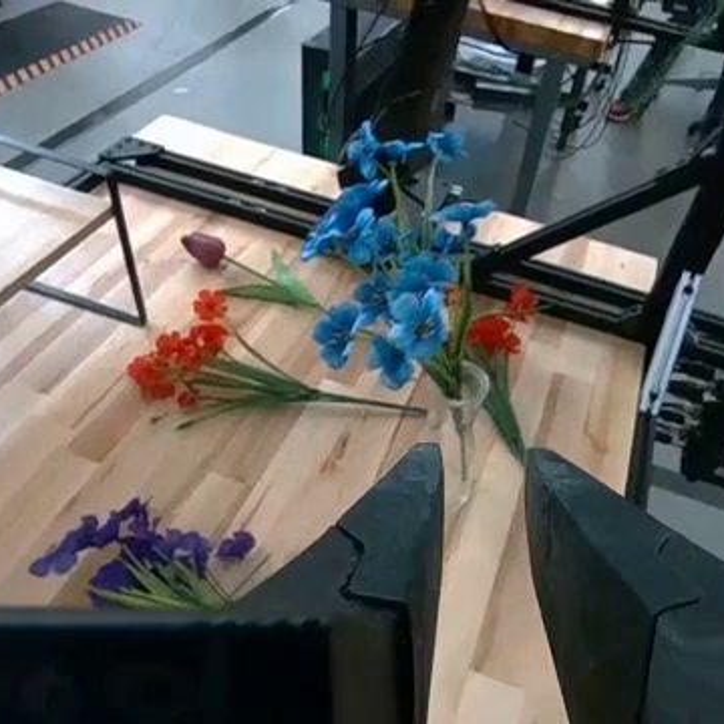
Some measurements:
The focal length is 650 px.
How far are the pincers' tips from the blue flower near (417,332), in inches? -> 8.6 inches.
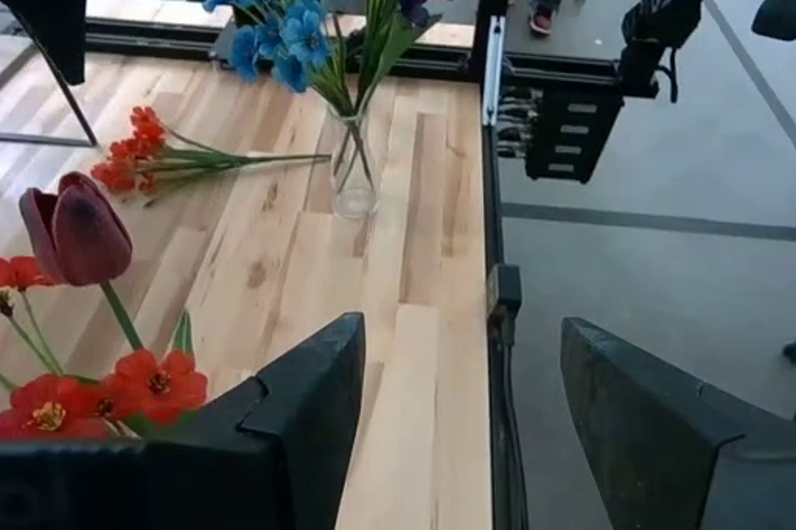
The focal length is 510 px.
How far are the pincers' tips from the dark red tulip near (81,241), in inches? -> 7.1 inches.
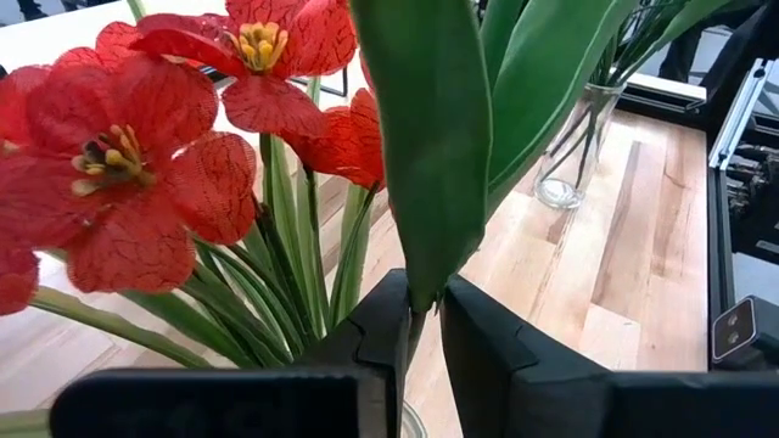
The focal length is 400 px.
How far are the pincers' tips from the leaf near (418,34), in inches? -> 2.6 inches.
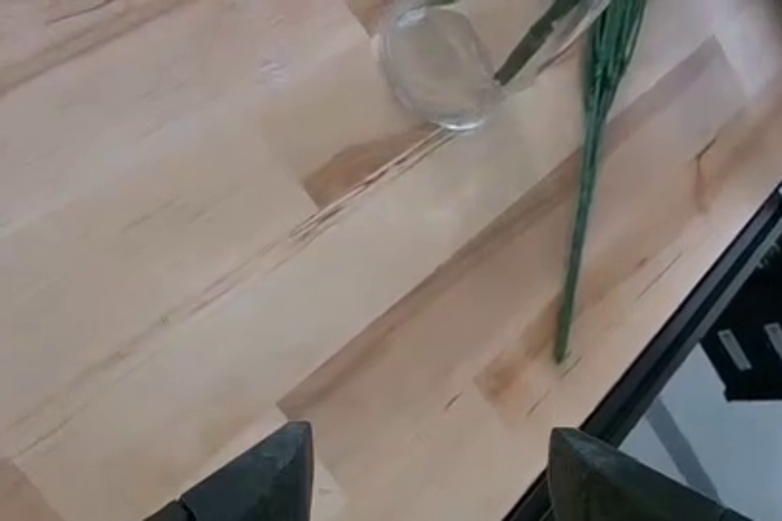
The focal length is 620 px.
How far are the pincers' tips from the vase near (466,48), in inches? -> 8.5 inches.
